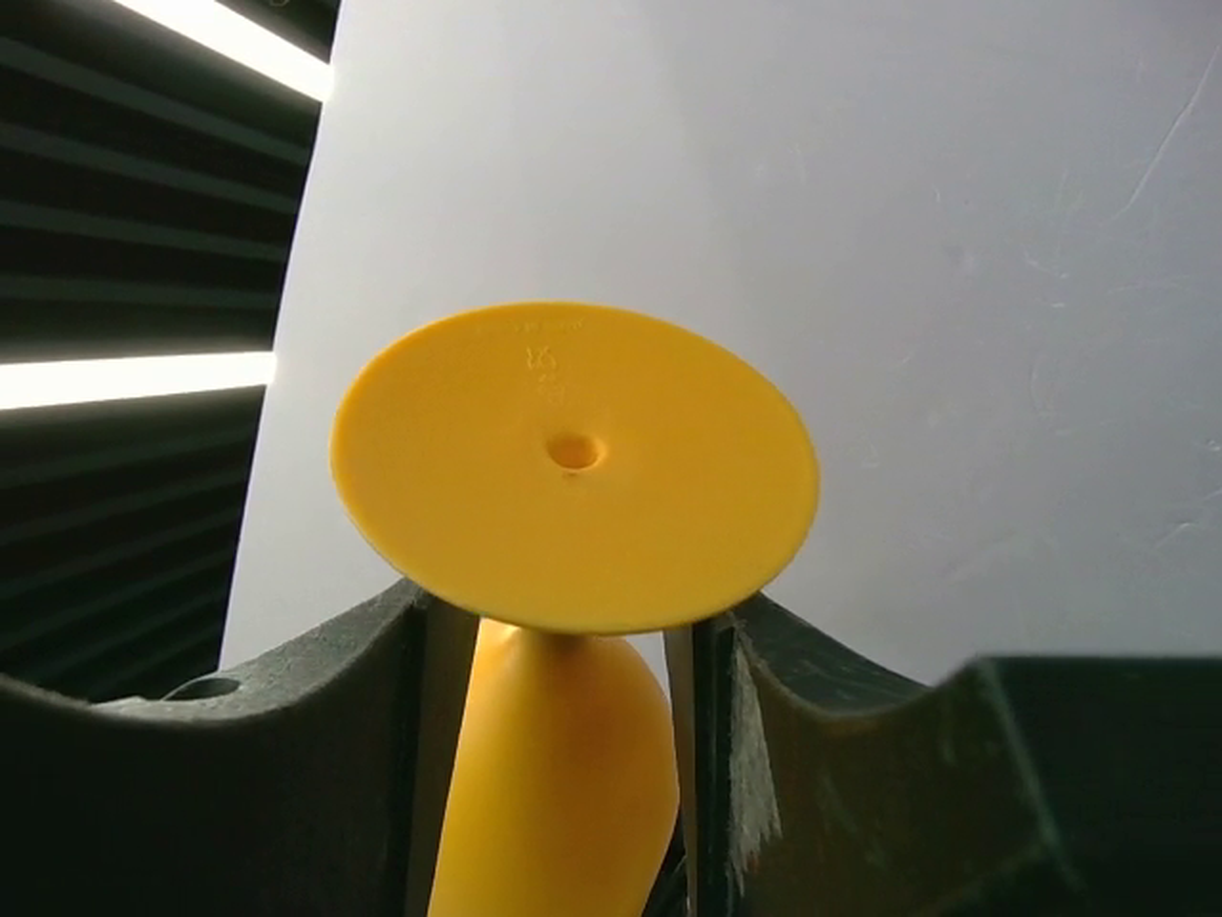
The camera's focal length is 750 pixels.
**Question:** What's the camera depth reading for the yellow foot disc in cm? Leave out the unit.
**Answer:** 11.6

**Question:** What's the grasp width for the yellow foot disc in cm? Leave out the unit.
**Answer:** 7.1

